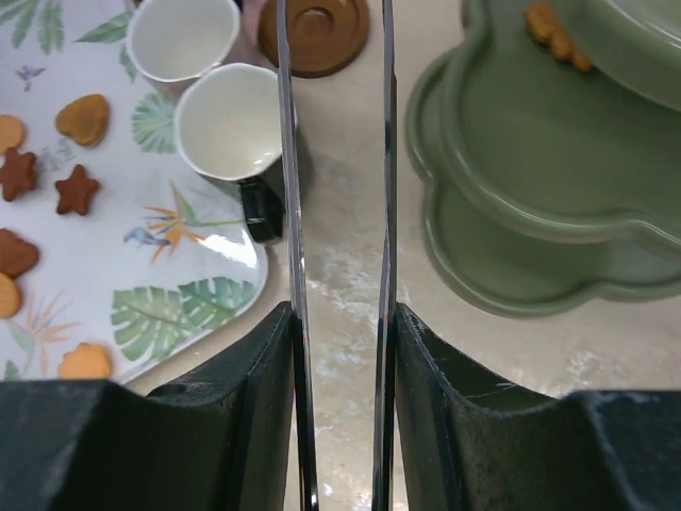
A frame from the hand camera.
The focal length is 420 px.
Query: Need depth of the surface at (x=187, y=301) from the camera.
Result: Looks like 36.5 cm.
Query: So how far is the surface at (x=21, y=374) from the surface at (x=614, y=252)?
Result: That's roughly 51.7 cm.
Query: How far away from the viewer does the surface at (x=130, y=362) sit?
Result: I'd say 36.0 cm.
Query: How much distance separates the camera from the surface at (x=614, y=252)?
Result: Around 33.4 cm.
Query: In this image, which is closer: the surface at (x=265, y=483) or the surface at (x=375, y=290)?
Result: That would be the surface at (x=265, y=483).
Query: Work out how far the surface at (x=16, y=146) is from the camera's viewpoint.
Result: It's 40.5 cm away.
